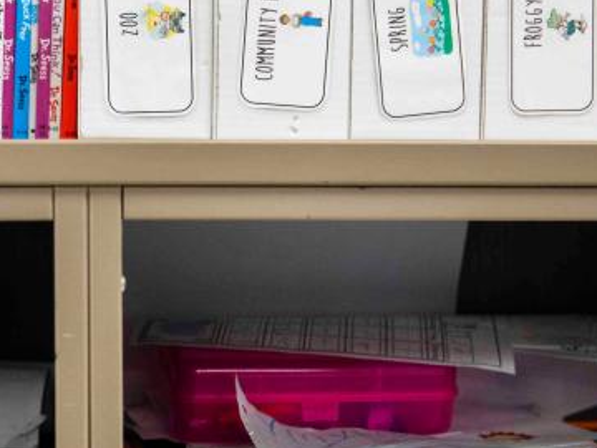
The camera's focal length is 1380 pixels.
The camera's distance to the pink container comes out to 0.876 metres.
